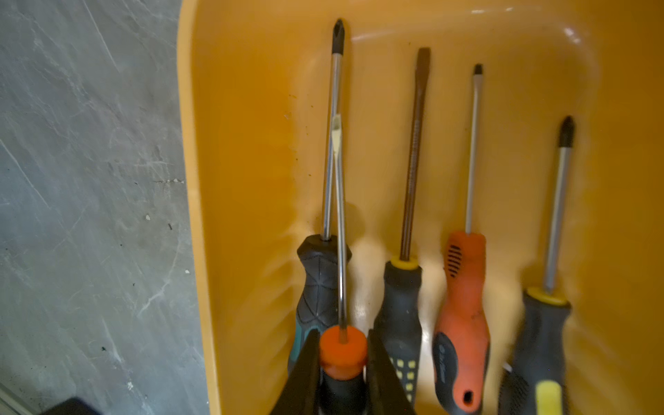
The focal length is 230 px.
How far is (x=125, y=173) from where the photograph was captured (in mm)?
176

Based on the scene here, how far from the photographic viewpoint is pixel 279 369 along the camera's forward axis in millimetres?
137

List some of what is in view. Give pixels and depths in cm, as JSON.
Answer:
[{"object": "yellow-orange storage box", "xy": [251, 107], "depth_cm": 10.2}, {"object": "screwdriver", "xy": [343, 355], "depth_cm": 7.9}]

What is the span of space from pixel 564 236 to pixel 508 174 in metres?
0.037

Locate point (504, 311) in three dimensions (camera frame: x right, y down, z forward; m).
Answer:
(0.090, 0.051, 0.122)

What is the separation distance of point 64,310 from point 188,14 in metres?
0.299

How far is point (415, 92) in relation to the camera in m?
0.114

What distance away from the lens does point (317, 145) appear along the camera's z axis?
0.435ft

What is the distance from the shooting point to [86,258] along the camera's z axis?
7.95 inches

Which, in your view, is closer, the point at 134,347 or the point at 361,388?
the point at 361,388

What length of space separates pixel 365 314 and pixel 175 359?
0.169 m

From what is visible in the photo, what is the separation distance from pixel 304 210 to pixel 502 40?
0.122 metres

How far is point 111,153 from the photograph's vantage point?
0.176 m

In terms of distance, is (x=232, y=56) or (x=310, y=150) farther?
(x=310, y=150)

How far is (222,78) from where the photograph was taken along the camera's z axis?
87 millimetres

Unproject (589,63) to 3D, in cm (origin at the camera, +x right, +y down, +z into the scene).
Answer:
(10.5, -5.5, 9.5)

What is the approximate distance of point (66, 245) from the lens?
20.6cm

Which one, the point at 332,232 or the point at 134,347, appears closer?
the point at 332,232
